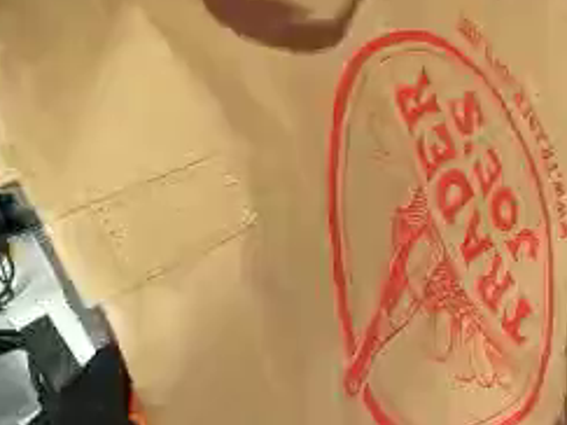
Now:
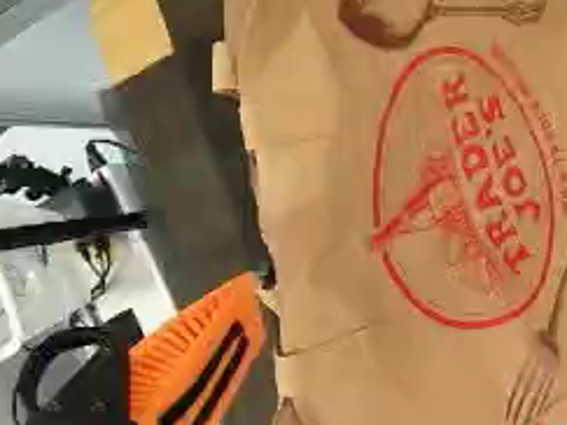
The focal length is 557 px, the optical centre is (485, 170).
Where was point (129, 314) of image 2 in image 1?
[44, 319]
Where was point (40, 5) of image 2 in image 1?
out of view
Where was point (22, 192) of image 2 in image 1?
out of view
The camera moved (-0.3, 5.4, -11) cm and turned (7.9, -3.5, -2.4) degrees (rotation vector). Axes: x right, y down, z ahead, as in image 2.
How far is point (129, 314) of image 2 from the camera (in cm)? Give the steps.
Match in image 1: (44, 319)
Lens distortion: too large to triangulate
Depth ≈ 82.6 cm
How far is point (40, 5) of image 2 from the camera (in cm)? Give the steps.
Match in image 1: out of view, so can't triangulate
Depth ≈ 69.1 cm
